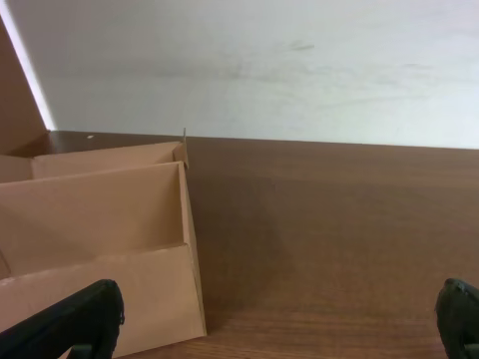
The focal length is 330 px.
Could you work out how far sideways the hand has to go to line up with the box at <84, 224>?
205 mm left
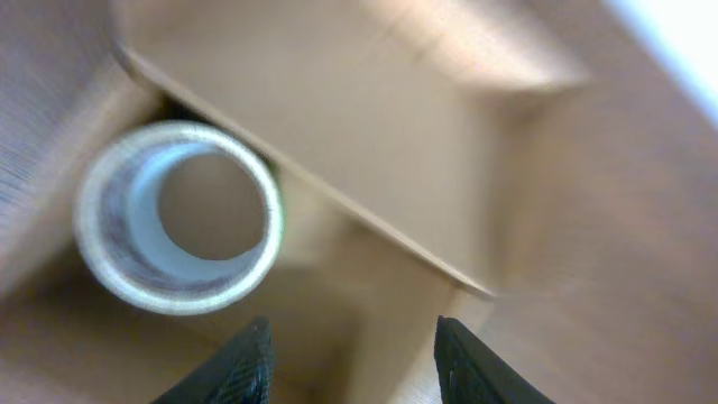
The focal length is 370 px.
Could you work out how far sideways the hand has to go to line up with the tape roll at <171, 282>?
99 mm left
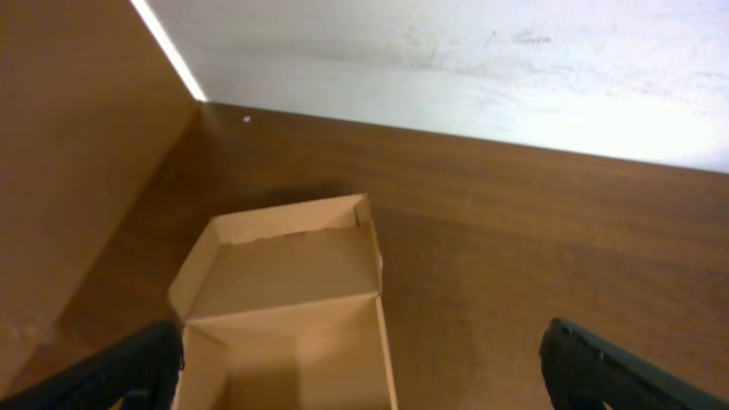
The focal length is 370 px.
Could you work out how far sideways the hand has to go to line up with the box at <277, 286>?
95 mm left
